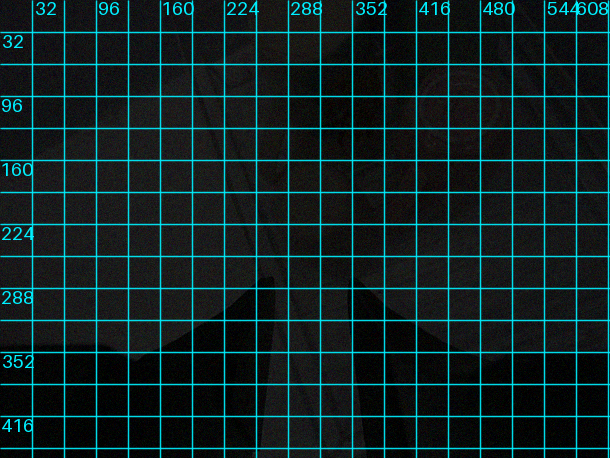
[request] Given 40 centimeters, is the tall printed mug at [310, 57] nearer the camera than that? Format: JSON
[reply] {"estimate": true}
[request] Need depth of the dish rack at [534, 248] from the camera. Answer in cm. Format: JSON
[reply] {"estimate_cm": 34.4}
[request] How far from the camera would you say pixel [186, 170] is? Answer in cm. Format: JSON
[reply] {"estimate_cm": 44.3}
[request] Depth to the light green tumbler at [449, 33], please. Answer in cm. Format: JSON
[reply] {"estimate_cm": 24.5}
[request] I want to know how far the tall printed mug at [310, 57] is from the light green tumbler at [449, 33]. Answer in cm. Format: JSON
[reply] {"estimate_cm": 9.8}
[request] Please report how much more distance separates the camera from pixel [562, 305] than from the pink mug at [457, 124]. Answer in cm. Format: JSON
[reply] {"estimate_cm": 10.6}
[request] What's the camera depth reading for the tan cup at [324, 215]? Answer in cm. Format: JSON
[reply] {"estimate_cm": 24.0}
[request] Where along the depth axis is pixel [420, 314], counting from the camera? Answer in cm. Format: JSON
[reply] {"estimate_cm": 35.5}
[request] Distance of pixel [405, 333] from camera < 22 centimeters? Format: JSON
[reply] {"estimate": true}
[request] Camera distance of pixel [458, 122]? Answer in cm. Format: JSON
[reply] {"estimate_cm": 22.5}
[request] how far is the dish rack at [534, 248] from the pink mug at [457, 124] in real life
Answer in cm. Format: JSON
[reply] {"estimate_cm": 18.6}
